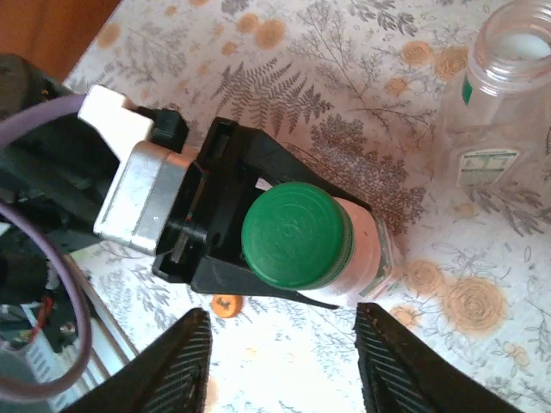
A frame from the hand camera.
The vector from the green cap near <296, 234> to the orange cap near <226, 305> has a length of 0.242 m.
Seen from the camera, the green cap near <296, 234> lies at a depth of 0.119 m.
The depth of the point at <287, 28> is 0.401 m.
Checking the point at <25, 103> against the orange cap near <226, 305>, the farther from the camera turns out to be the orange cap near <226, 305>.
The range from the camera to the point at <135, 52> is 0.497 m.
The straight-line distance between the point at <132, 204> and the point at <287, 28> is 0.357 m.
